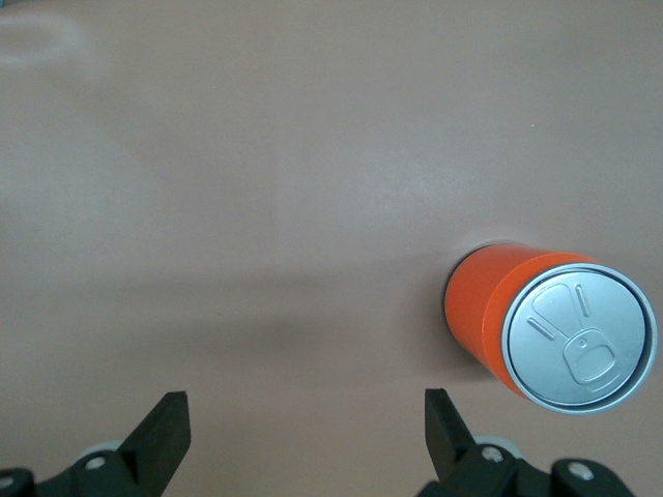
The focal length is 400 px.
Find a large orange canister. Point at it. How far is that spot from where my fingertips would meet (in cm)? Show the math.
Where the fingertips would meet: at (307, 396), depth: about 16.4 cm
Large orange canister: at (557, 323), depth: about 43.1 cm
Ahead = object depth - fingertip depth = 43.1 - 16.4 = 26.7 cm
Right of the fingertips: about 25.3 cm
Down from the fingertips: about 2.0 cm
Distance = sqrt(ahead^2 + right^2 + down^2) = sqrt(26.7^2 + 25.3^2 + 2.0^2) = 36.8 cm
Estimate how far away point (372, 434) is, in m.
0.647
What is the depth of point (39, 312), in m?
0.635
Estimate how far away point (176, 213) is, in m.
0.617
